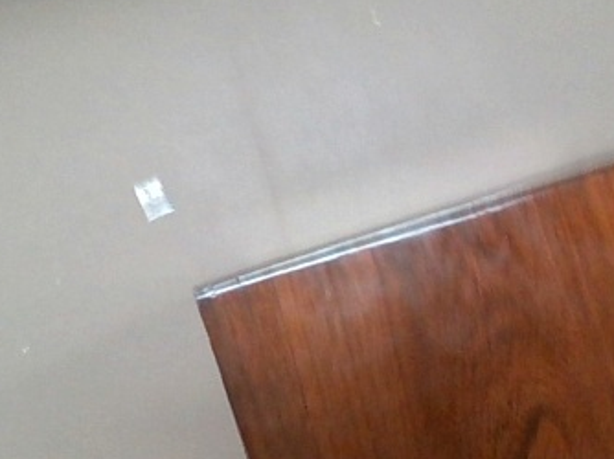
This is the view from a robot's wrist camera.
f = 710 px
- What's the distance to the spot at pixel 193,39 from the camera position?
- 553 mm.
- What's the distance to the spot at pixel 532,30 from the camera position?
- 537 mm.
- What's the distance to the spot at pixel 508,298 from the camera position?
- 351 mm.
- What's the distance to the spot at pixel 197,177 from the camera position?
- 556 mm.
